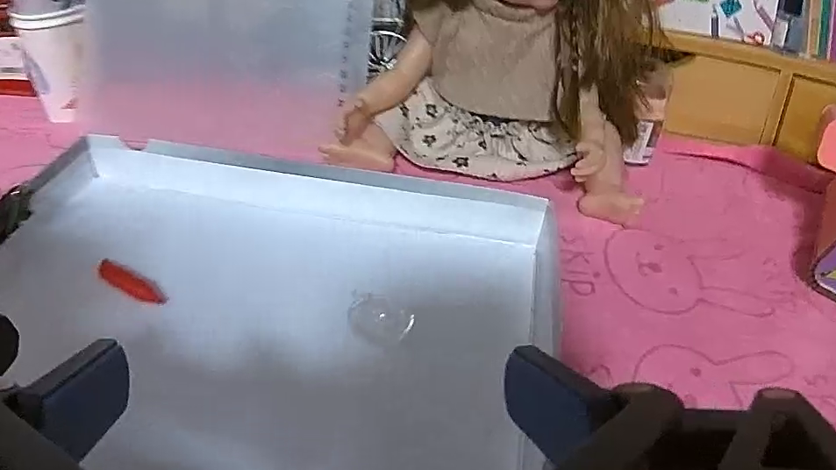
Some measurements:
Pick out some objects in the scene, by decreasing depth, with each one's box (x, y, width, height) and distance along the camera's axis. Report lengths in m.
- white paper cup: [10, 6, 75, 117]; 0.476 m
- red chili pepper: [97, 260, 70, 44]; 0.328 m
- clear plastic object: [348, 293, 68, 53]; 0.321 m

